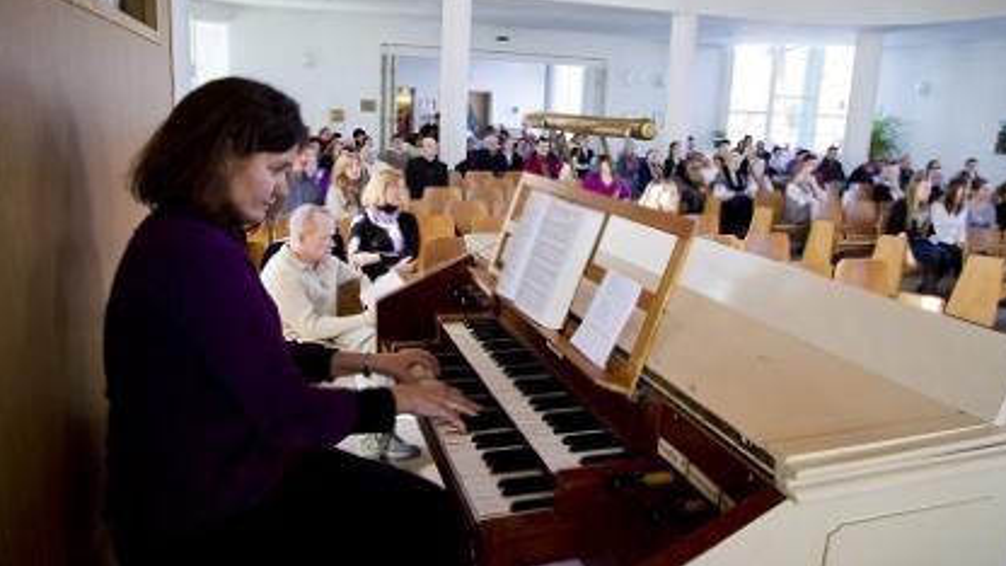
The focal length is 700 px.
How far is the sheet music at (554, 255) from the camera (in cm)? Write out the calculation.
Edge pixels: (574, 204), (534, 322)
Real size ~ 34.9 cm
Size in pixels = sqrt((574 - 534)**2 + (322 - 204)**2) = 125 px
Distance from the camera = focal length * real size / size in pixels = 700 * 34.9 / 125 = 195.4 cm
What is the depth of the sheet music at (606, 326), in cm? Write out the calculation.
Edge pixels: (627, 275), (585, 358)
Real size ~ 22.7 cm
Size in pixels = sqrt((627 - 585)**2 + (358 - 275)**2) = 93 px
Distance from the camera = focal length * real size / size in pixels = 700 * 22.7 / 93 = 170.9 cm
